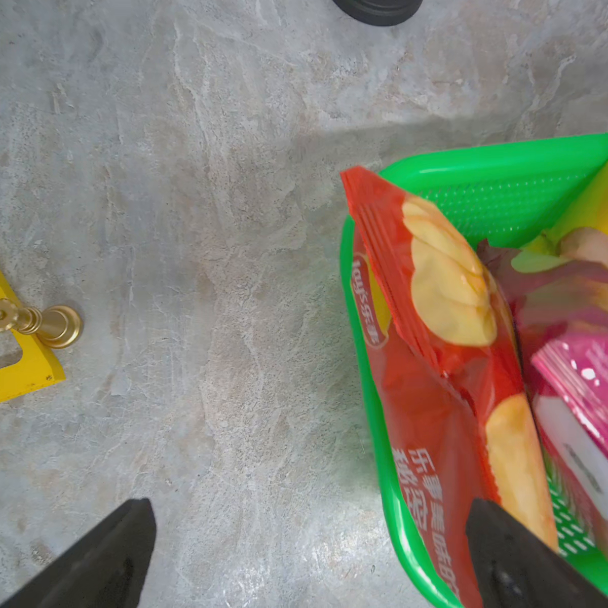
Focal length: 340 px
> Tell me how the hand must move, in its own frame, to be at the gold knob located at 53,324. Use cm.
Left by 18.5 centimetres, then down by 2.5 centimetres, then forward by 15.3 centimetres.
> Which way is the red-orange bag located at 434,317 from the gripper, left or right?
Right.
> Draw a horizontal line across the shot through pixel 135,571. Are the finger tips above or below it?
Above.
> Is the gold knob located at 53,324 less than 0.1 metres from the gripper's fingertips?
No.
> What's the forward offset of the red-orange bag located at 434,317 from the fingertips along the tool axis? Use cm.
5.5 centimetres.
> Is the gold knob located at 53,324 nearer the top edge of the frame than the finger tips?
Yes.
